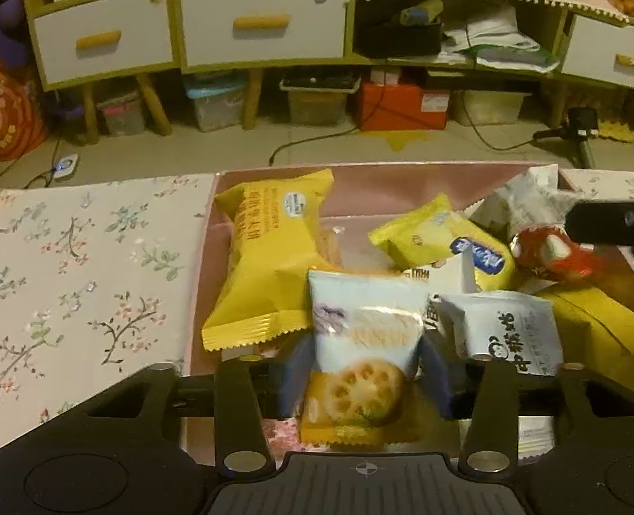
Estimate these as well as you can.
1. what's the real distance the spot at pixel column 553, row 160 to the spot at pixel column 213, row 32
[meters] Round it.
About 0.89 m, straight-line.
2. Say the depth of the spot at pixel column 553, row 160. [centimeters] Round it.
Maybe 93 cm.
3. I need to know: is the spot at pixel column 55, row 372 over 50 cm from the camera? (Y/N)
N
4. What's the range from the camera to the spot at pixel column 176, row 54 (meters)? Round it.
About 0.83 m.
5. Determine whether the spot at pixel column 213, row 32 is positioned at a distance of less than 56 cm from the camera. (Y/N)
N
